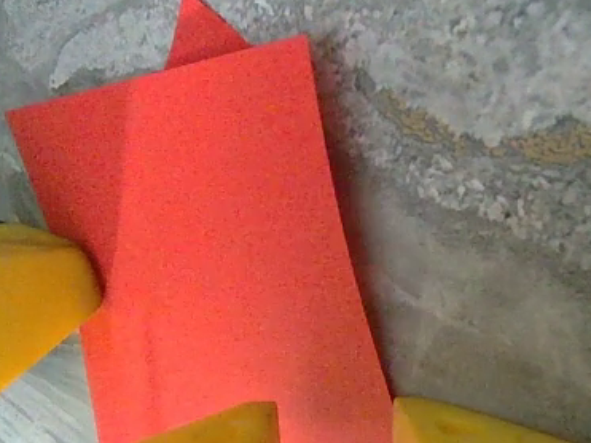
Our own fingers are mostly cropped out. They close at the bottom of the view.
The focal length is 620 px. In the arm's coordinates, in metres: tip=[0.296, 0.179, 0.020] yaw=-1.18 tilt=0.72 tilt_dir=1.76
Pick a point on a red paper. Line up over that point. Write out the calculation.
Red paper: pixel (193, 187)
Where the gripper would land: (358, 411)
Offset right in the picture: about -0.034 m
Offset up in the picture: about 0.031 m
Picture right, in the arm's axes = (cos(yaw), sin(yaw)) = (cos(-1.18), sin(-1.18)) = (0.381, -0.925)
Picture up, in the arm's axes = (-sin(yaw), cos(yaw)) = (0.925, 0.381)
Move = offset right * picture right + offset up * picture up = -0.034 * (0.381, -0.925) + 0.031 * (0.925, 0.381) = (0.016, 0.043) m
Goal = tip + move = (0.296, 0.179) + (0.016, 0.043) = (0.312, 0.222) m
Distance to move = sqrt(0.016^2 + 0.043^2) = 0.046 m
Lined up before the move (within 0.02 m)? 0.046 >= 0.02, so no
